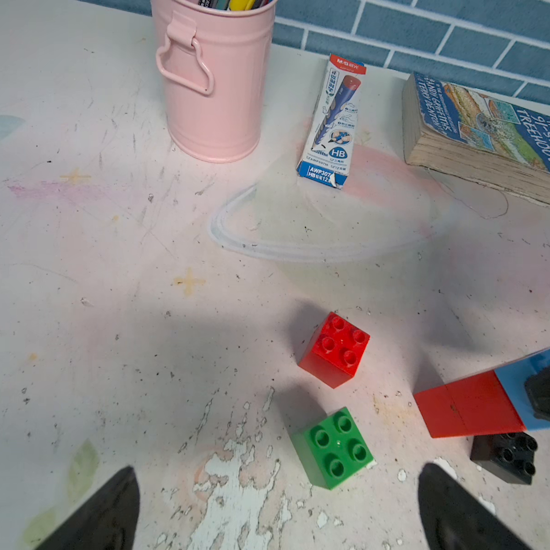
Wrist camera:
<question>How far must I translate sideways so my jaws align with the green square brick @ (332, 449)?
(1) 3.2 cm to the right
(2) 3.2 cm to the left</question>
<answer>1</answer>
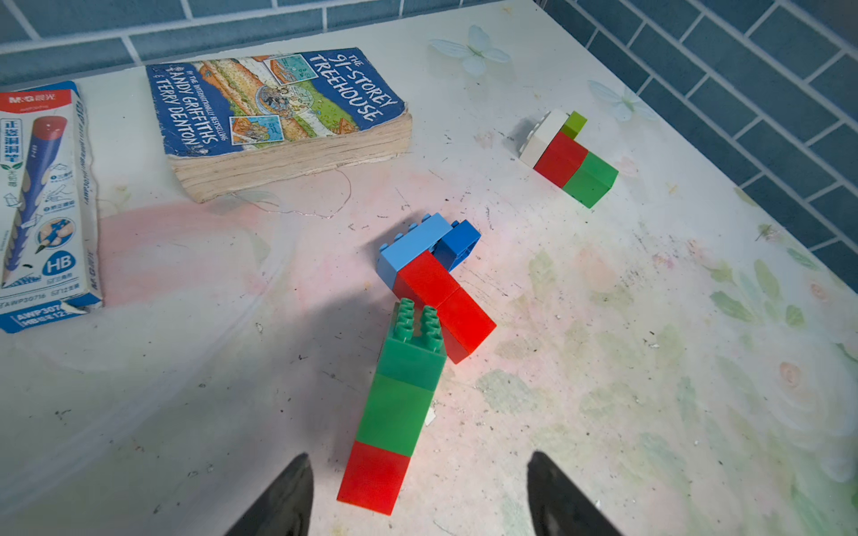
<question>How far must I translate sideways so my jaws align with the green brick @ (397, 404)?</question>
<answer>1.0 cm to the left</answer>
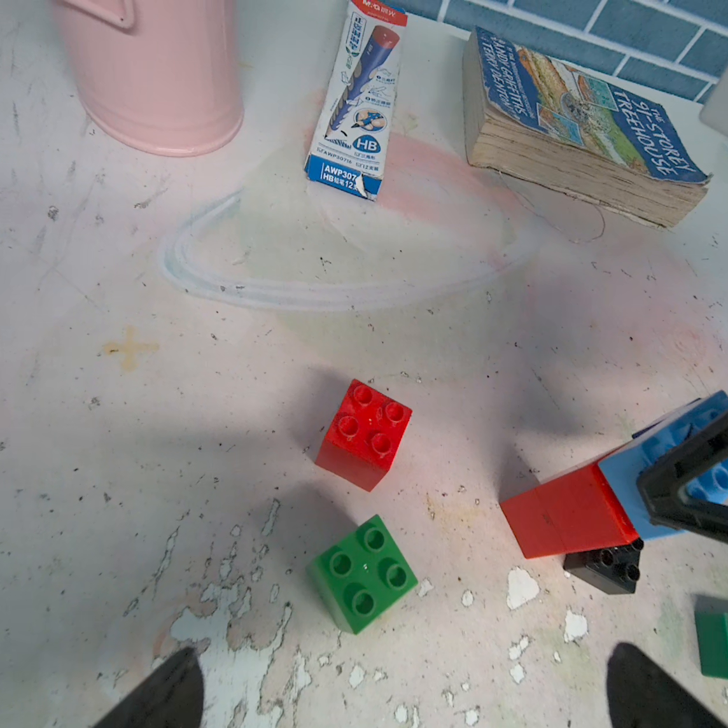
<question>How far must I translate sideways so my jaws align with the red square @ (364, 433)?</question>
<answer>1.8 cm to the left</answer>
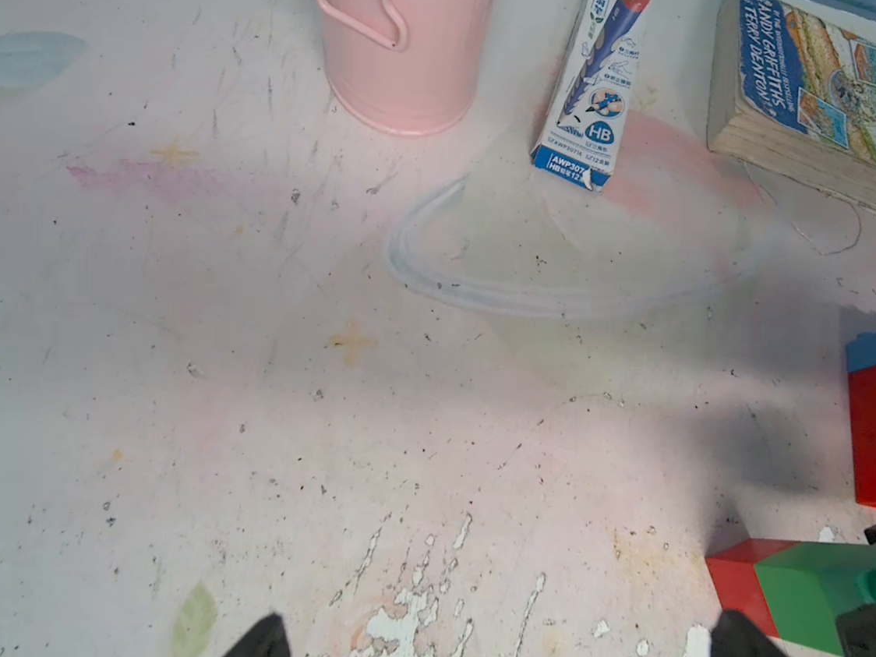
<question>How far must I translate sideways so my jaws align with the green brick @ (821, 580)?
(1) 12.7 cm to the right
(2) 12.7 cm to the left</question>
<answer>1</answer>
